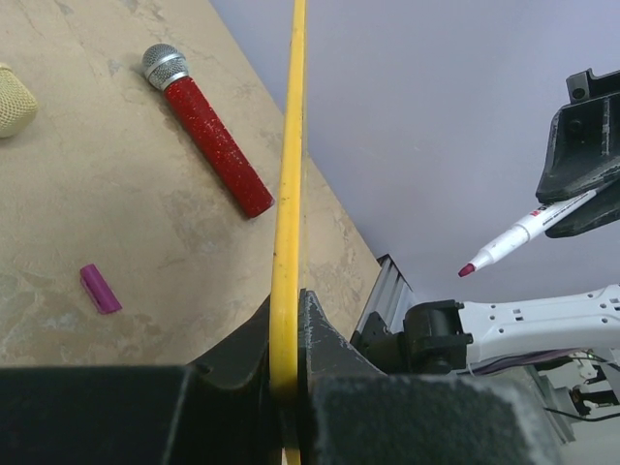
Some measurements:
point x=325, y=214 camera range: 26.5 inches.
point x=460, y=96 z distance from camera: 25.1 inches.
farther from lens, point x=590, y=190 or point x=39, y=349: Point x=39, y=349.
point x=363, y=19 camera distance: 25.3 inches.
